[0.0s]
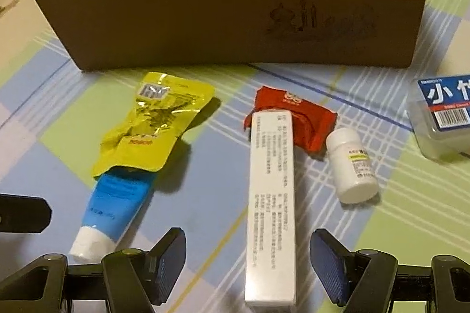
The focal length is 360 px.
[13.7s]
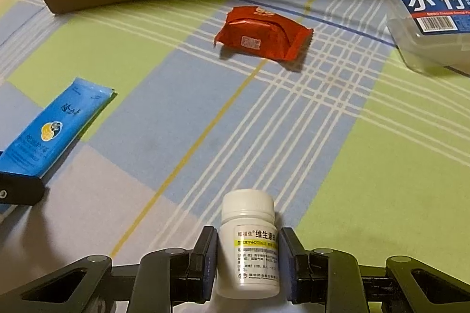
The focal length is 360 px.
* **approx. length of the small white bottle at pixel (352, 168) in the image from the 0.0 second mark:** 5 cm
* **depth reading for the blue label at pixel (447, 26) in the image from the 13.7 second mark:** 20 cm
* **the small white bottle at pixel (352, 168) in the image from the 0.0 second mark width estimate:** 3 cm
